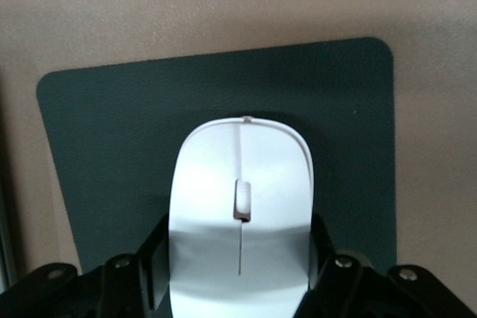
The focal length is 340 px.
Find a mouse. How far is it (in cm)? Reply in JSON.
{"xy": [241, 204], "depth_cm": 13.5}
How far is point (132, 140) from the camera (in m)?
0.160
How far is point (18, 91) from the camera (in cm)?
15.6
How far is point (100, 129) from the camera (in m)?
0.159
